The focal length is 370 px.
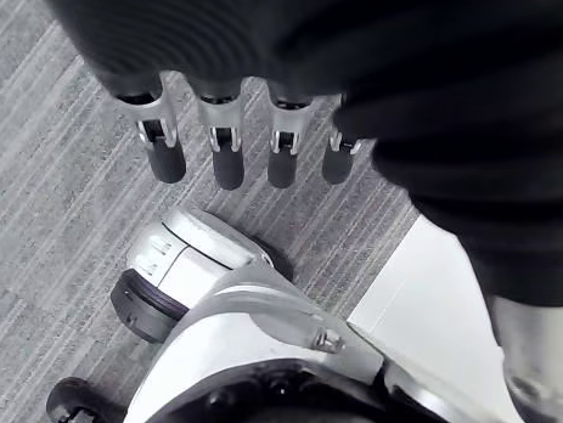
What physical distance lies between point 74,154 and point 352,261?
465 mm

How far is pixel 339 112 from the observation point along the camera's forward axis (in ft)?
0.225

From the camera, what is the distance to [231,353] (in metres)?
0.128

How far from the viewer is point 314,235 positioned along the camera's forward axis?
0.635 m

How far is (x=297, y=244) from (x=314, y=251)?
3.3 cm

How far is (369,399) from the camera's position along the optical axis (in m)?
0.097

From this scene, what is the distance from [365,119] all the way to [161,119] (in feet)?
0.470

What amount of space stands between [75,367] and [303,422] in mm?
619

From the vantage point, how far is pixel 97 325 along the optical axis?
1.936ft

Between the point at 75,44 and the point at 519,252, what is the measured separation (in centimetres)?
9.7

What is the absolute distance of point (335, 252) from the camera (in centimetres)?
64.3

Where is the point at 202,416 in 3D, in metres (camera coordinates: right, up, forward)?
(-0.021, -0.055, 0.101)

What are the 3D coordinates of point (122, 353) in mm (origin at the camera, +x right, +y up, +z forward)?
(-246, -222, 600)

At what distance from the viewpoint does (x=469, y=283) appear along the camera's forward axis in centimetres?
44.6

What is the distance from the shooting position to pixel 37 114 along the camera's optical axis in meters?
0.561

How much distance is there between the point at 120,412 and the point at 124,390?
0.116ft

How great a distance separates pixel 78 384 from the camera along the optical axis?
0.584 m

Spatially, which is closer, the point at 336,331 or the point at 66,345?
the point at 336,331

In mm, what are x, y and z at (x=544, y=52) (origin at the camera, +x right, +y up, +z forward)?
(33, 20, 43)

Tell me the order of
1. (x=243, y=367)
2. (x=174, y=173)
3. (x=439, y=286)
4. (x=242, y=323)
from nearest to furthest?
(x=243, y=367), (x=242, y=323), (x=174, y=173), (x=439, y=286)

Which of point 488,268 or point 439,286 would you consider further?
point 439,286

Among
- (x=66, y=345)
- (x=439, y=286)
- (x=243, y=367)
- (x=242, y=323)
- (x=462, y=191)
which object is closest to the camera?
(x=462, y=191)

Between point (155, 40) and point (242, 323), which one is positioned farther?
point (242, 323)
